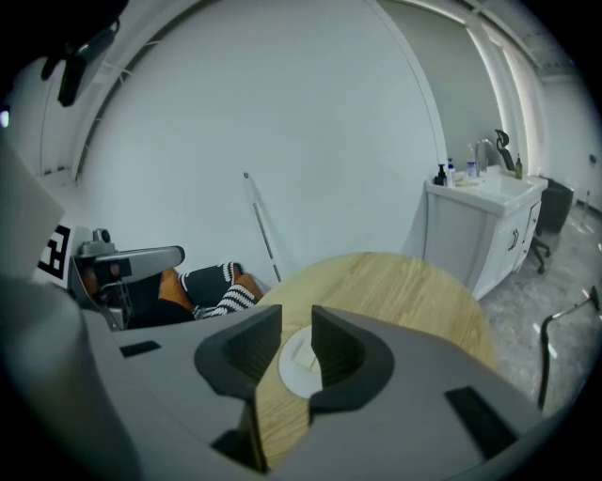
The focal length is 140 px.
Q1. i need the depth for the point at (372, 224)
[inches] Tell me briefly.
A1. Roughly 29.5 inches from the viewpoint.

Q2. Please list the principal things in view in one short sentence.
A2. The view includes gripper jaws, a round wooden table, a white dish, a sink cabinet with bottles and a faucet, a chair, and a white wall.

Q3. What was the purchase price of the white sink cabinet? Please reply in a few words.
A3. The photo cannot show that.

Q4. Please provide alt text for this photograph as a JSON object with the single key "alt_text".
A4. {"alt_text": "Fisheye view past dark gripper jaws toward a round wooden table in a white-walled room with a sink cabinet."}

